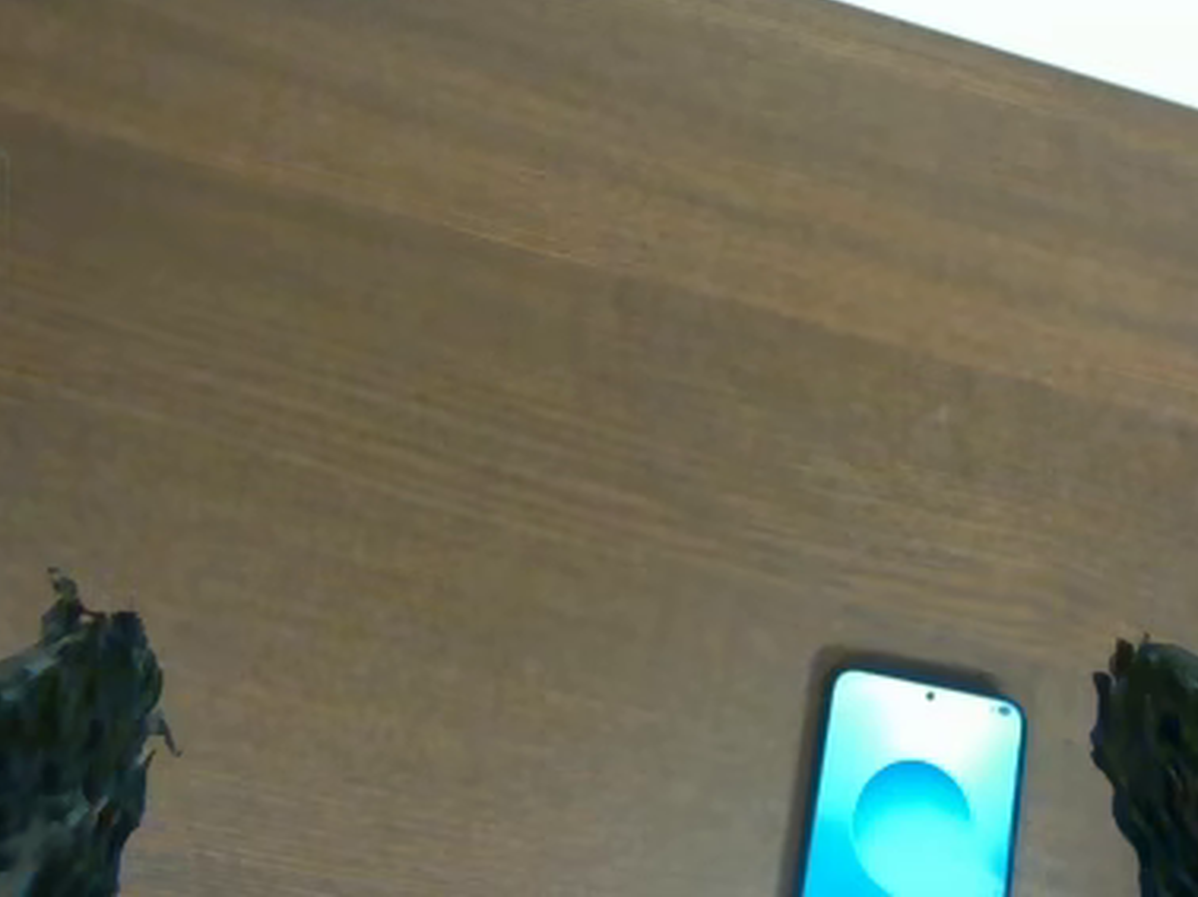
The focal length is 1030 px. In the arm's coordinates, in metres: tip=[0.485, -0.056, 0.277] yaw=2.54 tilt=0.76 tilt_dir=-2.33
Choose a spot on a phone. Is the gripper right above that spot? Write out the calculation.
Phone: pixel (911, 806)
Spot straight below the gripper: (524, 649)
Offset right in the image: about 0.138 m
Offset up in the image: about -0.053 m
Image right, in the arm's axes = (cos(yaw), sin(yaw)) = (cos(2.54), sin(2.54)) = (-0.824, 0.566)
Image up, in the arm's axes = (-sin(yaw), cos(yaw)) = (-0.566, -0.824)
Move = offset right * image right + offset up * image up = 0.138 * (-0.824, 0.566) + (-0.053) * (-0.566, -0.824) = (-0.084, 0.122) m
Target = tip + move = (0.485, -0.056) + (-0.084, 0.122) = (0.401, 0.066) m
Length of the move = sqrt((-0.084)^2 + 0.122^2) = 0.148 m
Lined up (within 0.02 m)? 0.148 >= 0.02, so no
